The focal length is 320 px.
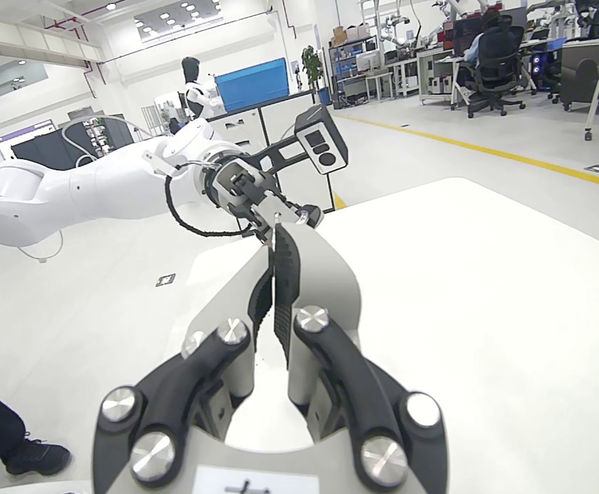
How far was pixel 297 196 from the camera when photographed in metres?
2.03

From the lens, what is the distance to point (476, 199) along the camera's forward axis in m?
0.56

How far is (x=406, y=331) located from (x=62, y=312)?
2433mm

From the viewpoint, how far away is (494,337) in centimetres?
32.6

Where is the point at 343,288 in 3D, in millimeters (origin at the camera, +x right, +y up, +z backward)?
(14, -12, -99)

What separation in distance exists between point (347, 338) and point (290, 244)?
3.8cm

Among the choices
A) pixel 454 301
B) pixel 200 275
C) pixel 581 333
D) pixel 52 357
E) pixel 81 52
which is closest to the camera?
pixel 581 333

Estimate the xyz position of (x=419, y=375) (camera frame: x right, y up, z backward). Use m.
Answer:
(0.114, -0.119, -0.310)

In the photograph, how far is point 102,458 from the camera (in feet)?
0.19

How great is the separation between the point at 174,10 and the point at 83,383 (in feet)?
20.32

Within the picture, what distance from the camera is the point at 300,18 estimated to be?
5.44m

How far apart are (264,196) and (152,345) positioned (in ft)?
4.94

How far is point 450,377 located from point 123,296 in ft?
7.03

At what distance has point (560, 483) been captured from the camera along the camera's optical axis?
21.2cm

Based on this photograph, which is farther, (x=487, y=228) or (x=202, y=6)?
(x=202, y=6)

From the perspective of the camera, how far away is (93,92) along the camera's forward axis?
5199mm

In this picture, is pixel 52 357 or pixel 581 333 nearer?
pixel 581 333

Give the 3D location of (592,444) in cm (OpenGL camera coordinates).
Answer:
(20.5, -13.7, -22.6)

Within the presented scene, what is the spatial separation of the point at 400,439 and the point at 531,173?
8.569 feet

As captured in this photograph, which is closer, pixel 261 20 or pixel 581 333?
pixel 581 333

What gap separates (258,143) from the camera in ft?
6.26

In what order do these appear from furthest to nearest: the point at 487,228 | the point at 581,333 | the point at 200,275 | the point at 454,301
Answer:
1. the point at 200,275
2. the point at 487,228
3. the point at 454,301
4. the point at 581,333

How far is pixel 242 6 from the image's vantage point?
5.25 meters
